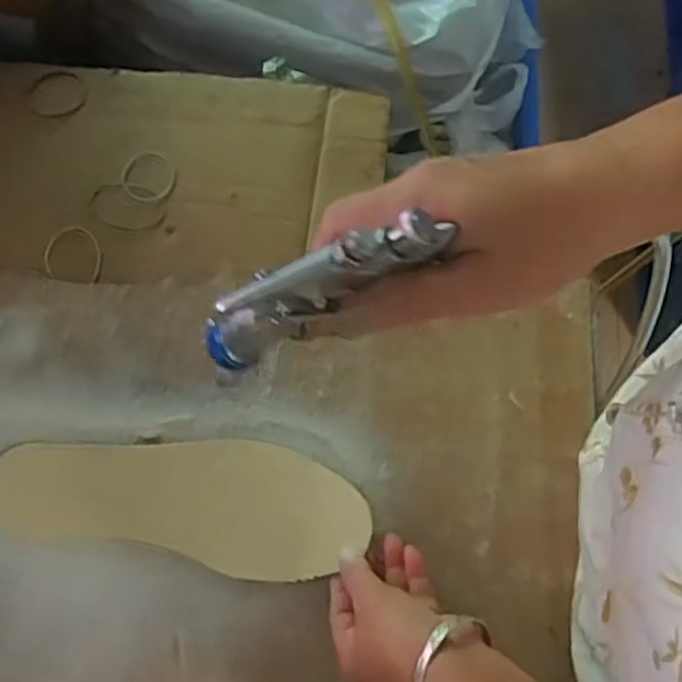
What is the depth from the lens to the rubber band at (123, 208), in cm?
62.2
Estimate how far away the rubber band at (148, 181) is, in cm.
62.9
